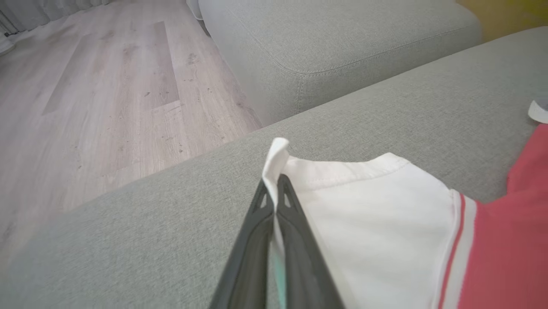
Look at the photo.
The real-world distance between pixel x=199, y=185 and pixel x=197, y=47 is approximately 1338mm.
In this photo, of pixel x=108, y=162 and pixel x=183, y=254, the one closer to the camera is pixel x=183, y=254.
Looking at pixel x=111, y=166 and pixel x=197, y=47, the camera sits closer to pixel x=111, y=166.
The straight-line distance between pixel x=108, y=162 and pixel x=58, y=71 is 1158mm.
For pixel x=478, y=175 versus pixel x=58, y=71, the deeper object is pixel x=58, y=71.
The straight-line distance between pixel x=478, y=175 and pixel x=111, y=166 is 972mm.
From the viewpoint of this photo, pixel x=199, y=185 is 225mm away.
